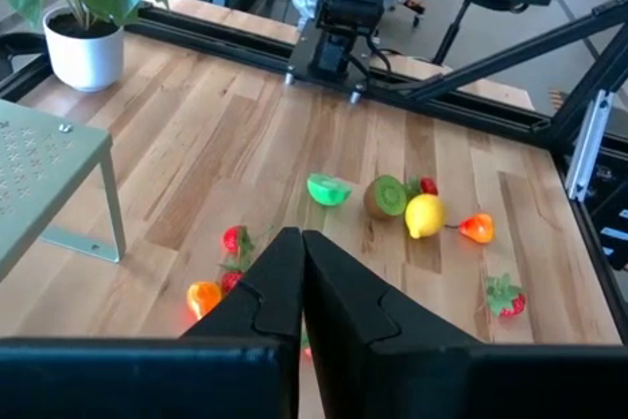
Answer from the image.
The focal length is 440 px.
| the kiwi at [384, 191] real width (centimetres) | 4.6 |
| camera depth of the orange pear-shaped toy fruit at [477, 228] (centimetres) | 48.7 |
| camera-to-kiwi at [384, 191] distance (centimetres) | 48.4 |
